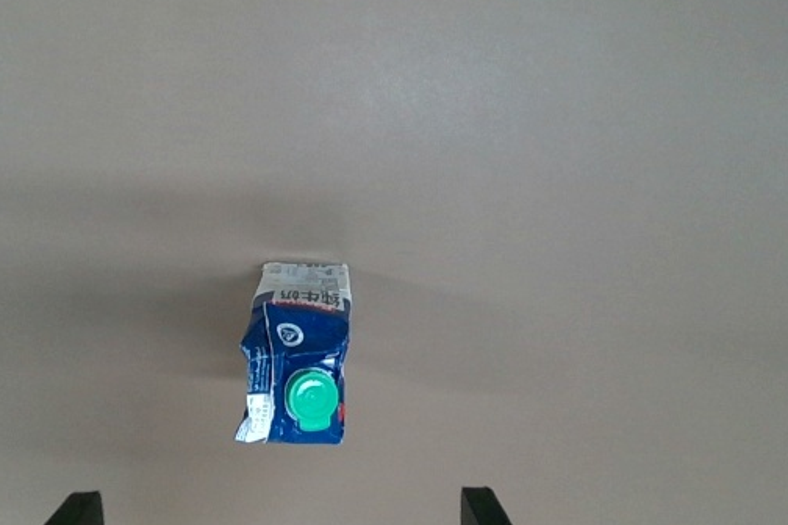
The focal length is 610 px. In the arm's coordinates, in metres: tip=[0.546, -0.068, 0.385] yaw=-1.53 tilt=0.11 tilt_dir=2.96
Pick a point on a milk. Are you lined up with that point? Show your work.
Milk: at (297, 355)
Going straight down, the gripper lands at: (315, 251)
Error right in the picture ≈ -0.006 m
Error up in the picture ≈ -0.029 m
Picture right, in the arm's axes = (cos(yaw), sin(yaw)) = (cos(-1.53), sin(-1.53)) = (0.041, -0.999)
Picture up, in the arm's axes = (-sin(yaw), cos(yaw)) = (0.999, 0.041)
Move = error right * picture right + error up * picture up = -0.006 * (0.041, -0.999) + (-0.029) * (0.999, 0.041) = (-0.029, 0.005) m
Goal = tip + move = (0.546, -0.068) + (-0.029, 0.005) = (0.517, -0.063) m
Length of the move = sqrt((-0.029)^2 + 0.005^2) = 0.029 m
Lined up (within 0.02 m)? 0.029 >= 0.02, so no
